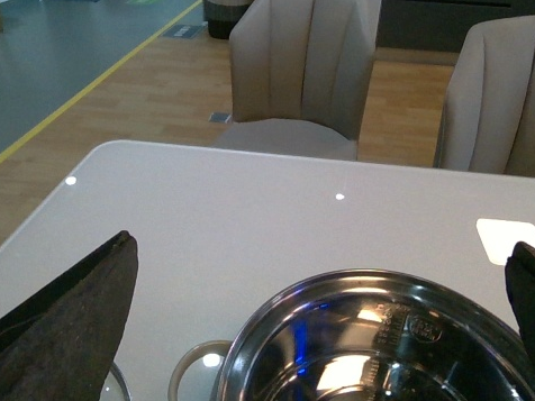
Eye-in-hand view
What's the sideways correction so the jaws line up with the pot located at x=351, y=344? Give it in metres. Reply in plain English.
Lining my fingers up with the pot located at x=351, y=344 takes a sideways move of 0.053 m right.
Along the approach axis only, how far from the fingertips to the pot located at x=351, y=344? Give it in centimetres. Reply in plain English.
To be level with the pot located at x=351, y=344, the gripper must still advance 17.2 cm.
